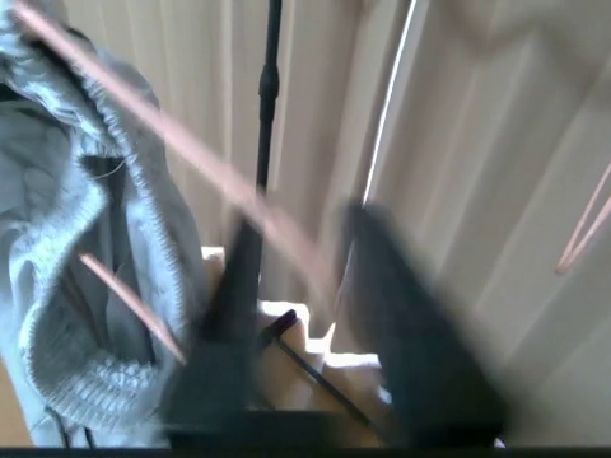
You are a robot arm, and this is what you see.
Using depth, how far is pixel (253, 18) from pixel (293, 206)? Answer: 17.5 inches
Estimate the camera's range to pixel (293, 206). Answer: 41.9 inches
From the camera, how far is pixel (253, 18)? Answer: 32.5 inches
Which has the larger distance to the camera, pixel (292, 65) or pixel (603, 239)? Answer: pixel (292, 65)
depth from camera for pixel (469, 73) Answer: 24.2 inches
What distance separates pixel (158, 76) from the camera? Answer: 44.3 inches
How far off is pixel (228, 102) from whoever took this picture? Answer: 39.3 inches
